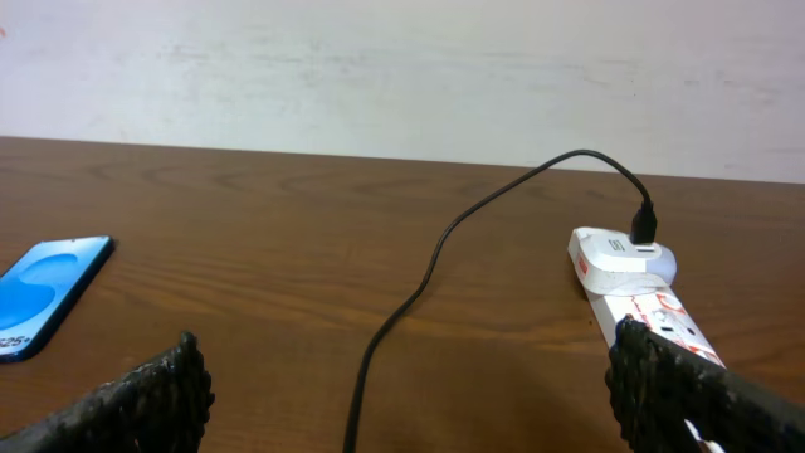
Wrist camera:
I need to move sideways to line up with the socket, and the move is 19.0 cm to the right.
The distance between the lens and the charger is 39.1 cm.
I need to move sideways to line up with the charger, and the move is 2.7 cm to the right.
